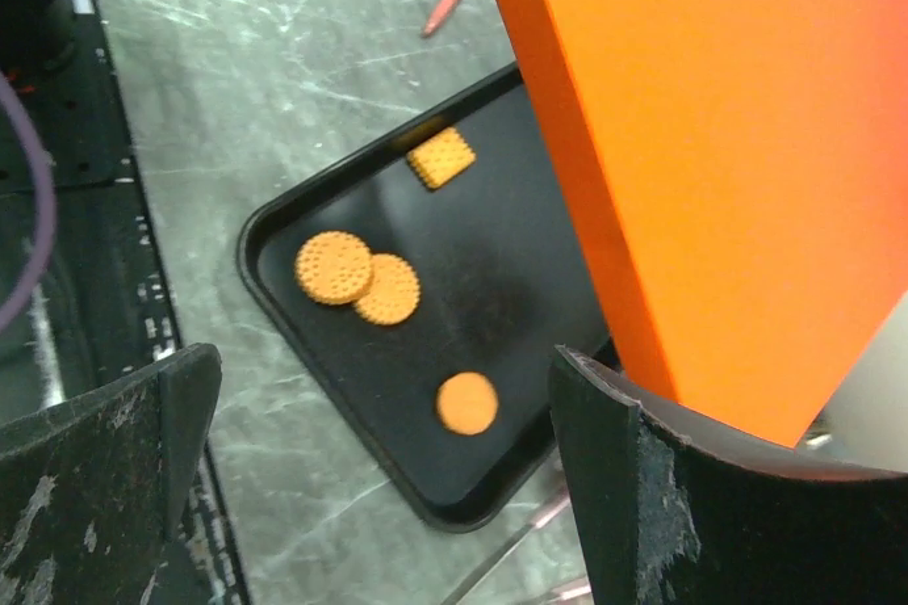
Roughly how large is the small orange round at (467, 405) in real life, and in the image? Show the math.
Real span ≈ 4.1 cm
Edge pixels: (467, 373), (467, 435)
Span in pixels = 435 - 373 = 62 px
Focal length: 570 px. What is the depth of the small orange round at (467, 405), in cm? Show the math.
Depth = focal length * real span / span in pixels = 570 * 4.1 / 62 = 37.7 cm
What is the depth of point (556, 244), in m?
0.461
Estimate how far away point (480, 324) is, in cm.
41.4
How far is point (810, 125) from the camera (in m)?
0.211
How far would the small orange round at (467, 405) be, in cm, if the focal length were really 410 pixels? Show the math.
Depth = focal length * real span / span in pixels = 410 * 4.1 / 62 = 27.1 cm
